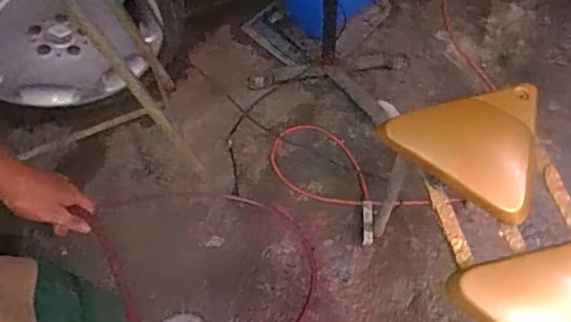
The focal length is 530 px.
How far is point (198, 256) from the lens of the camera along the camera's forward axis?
1.395 m

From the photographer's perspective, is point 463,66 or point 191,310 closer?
point 191,310

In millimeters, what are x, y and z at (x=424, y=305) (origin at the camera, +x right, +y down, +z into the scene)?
(343, 357, 1283)

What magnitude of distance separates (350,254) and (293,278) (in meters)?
0.162

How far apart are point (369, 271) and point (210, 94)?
0.638 m

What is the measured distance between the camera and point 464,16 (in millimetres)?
1622

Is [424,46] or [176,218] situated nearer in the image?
[176,218]

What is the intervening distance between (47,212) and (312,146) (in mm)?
872

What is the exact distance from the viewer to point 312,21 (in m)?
1.412

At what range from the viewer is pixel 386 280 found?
134.2cm

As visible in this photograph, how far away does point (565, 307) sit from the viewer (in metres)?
0.719

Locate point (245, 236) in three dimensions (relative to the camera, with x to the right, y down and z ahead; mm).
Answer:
(-102, 195, 1401)

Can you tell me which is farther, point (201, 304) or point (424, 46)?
point (424, 46)

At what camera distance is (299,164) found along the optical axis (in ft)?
4.896

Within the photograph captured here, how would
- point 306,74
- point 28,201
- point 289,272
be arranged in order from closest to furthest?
1. point 28,201
2. point 289,272
3. point 306,74

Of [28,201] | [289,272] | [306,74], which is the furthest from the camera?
[306,74]

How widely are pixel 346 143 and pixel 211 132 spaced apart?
36.9 centimetres

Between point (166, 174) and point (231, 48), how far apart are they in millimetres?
385

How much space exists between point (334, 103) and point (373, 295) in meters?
0.526

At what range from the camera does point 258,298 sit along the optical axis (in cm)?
133.6

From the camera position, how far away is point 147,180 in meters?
1.443

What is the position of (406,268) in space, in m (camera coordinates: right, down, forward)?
(0.315, 0.280, 1.363)

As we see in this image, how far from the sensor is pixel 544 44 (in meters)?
1.542
